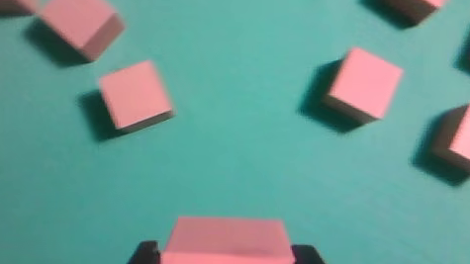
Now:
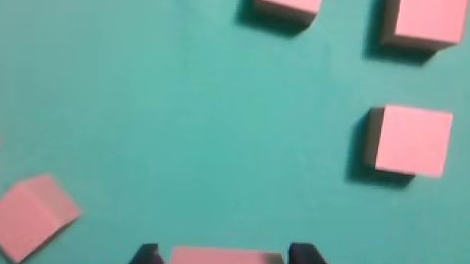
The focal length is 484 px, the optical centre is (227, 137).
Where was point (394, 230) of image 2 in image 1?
[436, 220]
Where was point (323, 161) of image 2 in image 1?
[394, 141]
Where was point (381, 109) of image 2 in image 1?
[465, 105]
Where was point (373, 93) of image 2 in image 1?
[455, 96]
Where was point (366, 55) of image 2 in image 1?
[455, 66]
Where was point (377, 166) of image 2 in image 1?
[452, 149]
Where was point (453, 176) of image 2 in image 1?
out of view
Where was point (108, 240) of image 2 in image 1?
[185, 148]
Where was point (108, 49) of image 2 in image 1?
out of view
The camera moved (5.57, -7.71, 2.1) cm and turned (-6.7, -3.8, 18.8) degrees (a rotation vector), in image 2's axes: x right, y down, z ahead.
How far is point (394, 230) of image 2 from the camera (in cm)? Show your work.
Match in image 1: (436, 220)
Lens distortion: small
Corrected for the turn = (436, 220) rotated by (6.7, 3.8, -18.8) degrees = (481, 87)
Shift in y = 87 - 230 = -143 px
Pixels from centre = 87 - 137 = -50 px
Depth = (focal length · move down - pixels from centre · move ahead) / shift = (484 · (-7.71) - (-50) · 2.1) / (-143) = (-3731.64 - (-105)) / (-143) = -3626.64 / (-143) = 25.4 cm
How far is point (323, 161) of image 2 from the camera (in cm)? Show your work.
Match in image 1: (394, 141)
Lens distortion: small
Corrected for the turn = (394, 141) rotated by (6.7, 3.8, -18.8) degrees = (415, 23)
Shift in y = 23 - 161 = -138 px
Pixels from centre = 23 - 137 = -114 px
Depth = (focal length · move down - pixels from centre · move ahead) / shift = (484 · (-7.71) - (-114) · 2.1) / (-138) = (-3731.64 - (-239.4)) / (-138) = -3492.24 / (-138) = 25.3 cm
